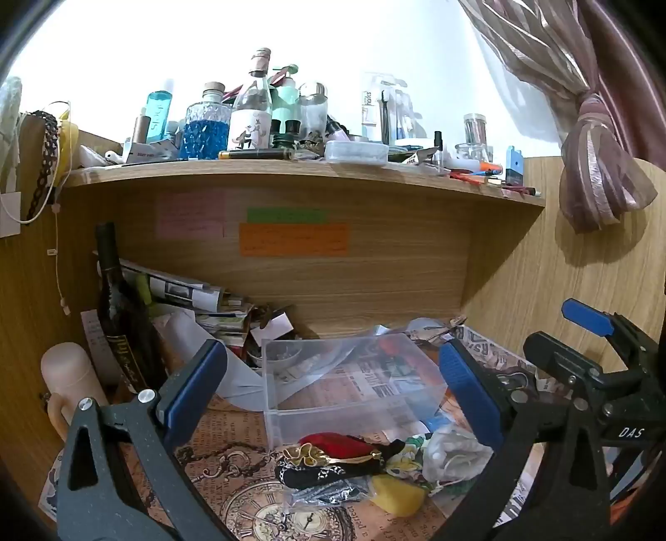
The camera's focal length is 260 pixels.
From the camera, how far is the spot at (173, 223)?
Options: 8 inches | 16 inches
16 inches
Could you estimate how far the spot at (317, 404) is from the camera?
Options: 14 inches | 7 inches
14 inches
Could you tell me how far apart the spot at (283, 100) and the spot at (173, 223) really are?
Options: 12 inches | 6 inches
12 inches
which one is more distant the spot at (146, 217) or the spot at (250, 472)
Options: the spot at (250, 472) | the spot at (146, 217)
the spot at (146, 217)
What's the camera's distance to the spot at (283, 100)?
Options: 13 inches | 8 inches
13 inches
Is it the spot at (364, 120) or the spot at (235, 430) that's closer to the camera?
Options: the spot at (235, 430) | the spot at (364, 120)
the spot at (235, 430)
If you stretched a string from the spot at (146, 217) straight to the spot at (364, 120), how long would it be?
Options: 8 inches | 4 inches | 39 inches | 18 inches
18 inches
